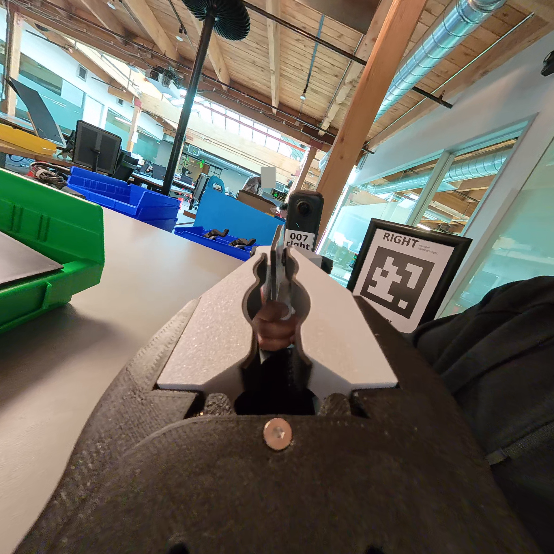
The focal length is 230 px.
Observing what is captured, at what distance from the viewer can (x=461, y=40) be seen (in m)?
1.67

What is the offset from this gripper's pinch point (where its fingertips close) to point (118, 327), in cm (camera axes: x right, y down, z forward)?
(-15.8, 6.6, 7.9)

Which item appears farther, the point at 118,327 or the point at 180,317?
the point at 118,327

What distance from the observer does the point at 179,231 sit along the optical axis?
2.335 feet

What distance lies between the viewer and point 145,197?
69.0 centimetres

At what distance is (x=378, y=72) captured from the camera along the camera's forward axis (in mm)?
1483

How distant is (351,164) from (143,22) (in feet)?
16.16

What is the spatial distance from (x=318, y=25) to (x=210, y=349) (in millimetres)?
4399

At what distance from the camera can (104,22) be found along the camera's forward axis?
166.30 inches

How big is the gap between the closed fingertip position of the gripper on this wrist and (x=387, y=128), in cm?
550.3

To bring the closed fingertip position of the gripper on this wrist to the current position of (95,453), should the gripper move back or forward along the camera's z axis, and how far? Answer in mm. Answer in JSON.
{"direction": "back", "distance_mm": 101}

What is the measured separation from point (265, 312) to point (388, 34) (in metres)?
2.05

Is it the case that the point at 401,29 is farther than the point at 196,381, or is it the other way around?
the point at 401,29

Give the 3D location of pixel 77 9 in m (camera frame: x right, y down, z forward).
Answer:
(-3.761, -5.040, 4.382)

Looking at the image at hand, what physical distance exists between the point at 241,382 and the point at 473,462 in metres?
0.06

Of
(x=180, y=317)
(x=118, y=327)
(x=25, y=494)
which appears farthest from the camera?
(x=118, y=327)

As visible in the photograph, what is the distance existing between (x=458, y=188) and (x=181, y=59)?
19.197 ft

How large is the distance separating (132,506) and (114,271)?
0.36 m

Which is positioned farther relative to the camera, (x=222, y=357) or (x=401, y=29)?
(x=401, y=29)

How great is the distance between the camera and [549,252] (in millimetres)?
1473

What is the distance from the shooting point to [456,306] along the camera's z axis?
1954mm

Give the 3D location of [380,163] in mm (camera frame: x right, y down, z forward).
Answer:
(1942, -2131, 4363)

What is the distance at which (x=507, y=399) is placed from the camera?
0.24m

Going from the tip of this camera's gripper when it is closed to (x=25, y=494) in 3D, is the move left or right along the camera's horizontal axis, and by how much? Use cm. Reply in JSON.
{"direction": "left", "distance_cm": 11.7}

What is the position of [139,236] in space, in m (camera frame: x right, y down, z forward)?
(-0.302, -0.089, 0.511)

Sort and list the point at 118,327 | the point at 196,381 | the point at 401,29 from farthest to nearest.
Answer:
the point at 401,29 → the point at 118,327 → the point at 196,381

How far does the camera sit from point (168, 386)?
0.210 feet
